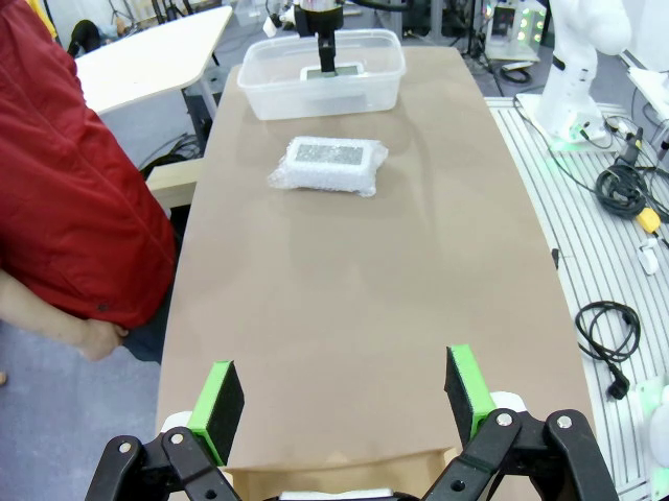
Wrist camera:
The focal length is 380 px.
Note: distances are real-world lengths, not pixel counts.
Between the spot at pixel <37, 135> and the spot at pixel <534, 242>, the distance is 78.6cm.
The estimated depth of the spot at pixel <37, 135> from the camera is 41.4cm.
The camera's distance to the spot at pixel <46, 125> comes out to 43.8cm.
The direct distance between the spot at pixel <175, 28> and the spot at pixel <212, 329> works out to 122.0cm.
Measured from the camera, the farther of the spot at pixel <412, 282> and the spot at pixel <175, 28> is the spot at pixel <175, 28>.
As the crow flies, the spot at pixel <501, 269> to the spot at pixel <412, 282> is 13.9cm.
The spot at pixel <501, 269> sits 53.2cm from the camera.
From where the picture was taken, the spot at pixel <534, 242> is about 55.0cm away.
